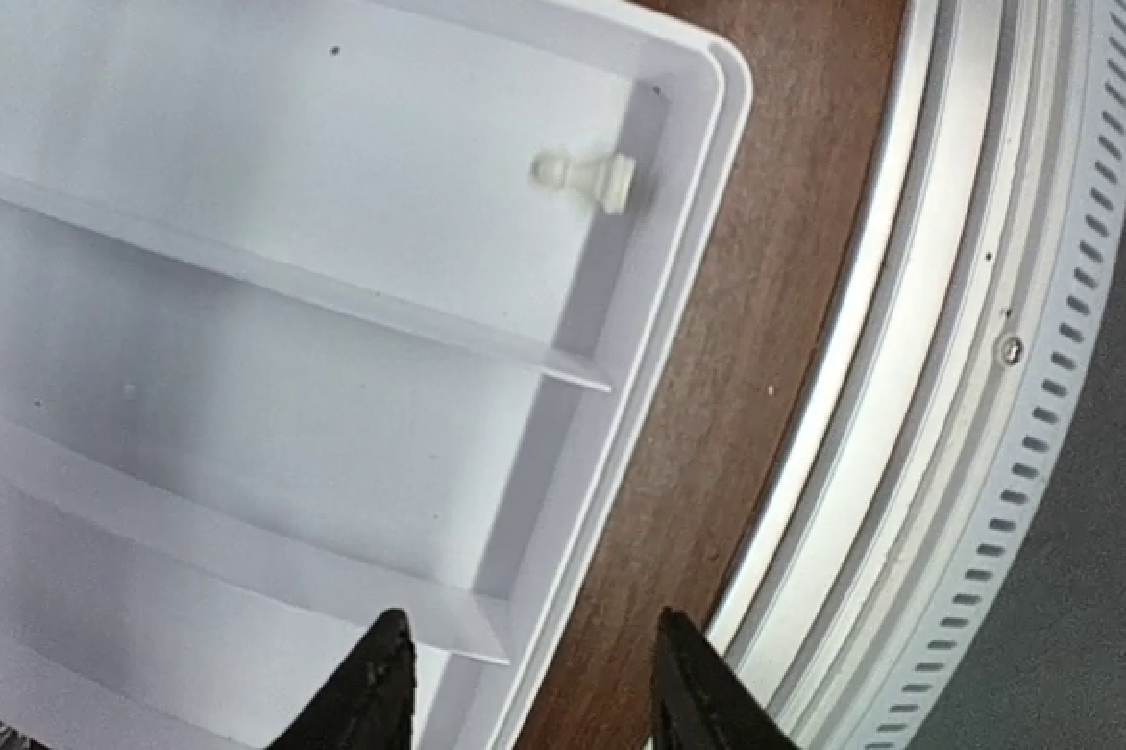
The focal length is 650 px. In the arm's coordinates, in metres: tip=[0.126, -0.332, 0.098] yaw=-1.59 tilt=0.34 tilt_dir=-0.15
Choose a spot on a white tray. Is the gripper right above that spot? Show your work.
White tray: at (266, 364)
Going straight down, the gripper lands at: (520, 467)
Error right in the image: about -0.072 m
Error up in the image: about 0.030 m
Image right, in the arm's axes = (cos(yaw), sin(yaw)) = (cos(-1.59), sin(-1.59)) = (-0.019, -1.000)
Image up, in the arm's axes = (-sin(yaw), cos(yaw)) = (1.000, -0.019)
Move = error right * image right + error up * image up = -0.072 * (-0.019, -1.000) + 0.030 * (1.000, -0.019) = (0.031, 0.071) m
New position = tip + move = (0.126, -0.332) + (0.031, 0.071) = (0.157, -0.261) m
Distance to move = sqrt(0.031^2 + 0.071^2) = 0.077 m
Lined up (within 0.02 m)? 0.077 >= 0.02, so no
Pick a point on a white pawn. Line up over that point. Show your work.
White pawn: at (602, 177)
Going straight down, the gripper lands at: (520, 467)
Error right in the image: about 0.021 m
Error up in the image: about 0.081 m
Image right, in the arm's axes = (cos(yaw), sin(yaw)) = (cos(-1.59), sin(-1.59)) = (-0.019, -1.000)
Image up, in the arm's axes = (-sin(yaw), cos(yaw)) = (1.000, -0.019)
Move = error right * image right + error up * image up = 0.021 * (-0.019, -1.000) + 0.081 * (1.000, -0.019) = (0.081, -0.023) m
New position = tip + move = (0.126, -0.332) + (0.081, -0.023) = (0.207, -0.355) m
Distance to move = sqrt(0.081^2 + (-0.023)^2) = 0.084 m
Lined up before the move (within 0.02 m)? 0.084 >= 0.02, so no
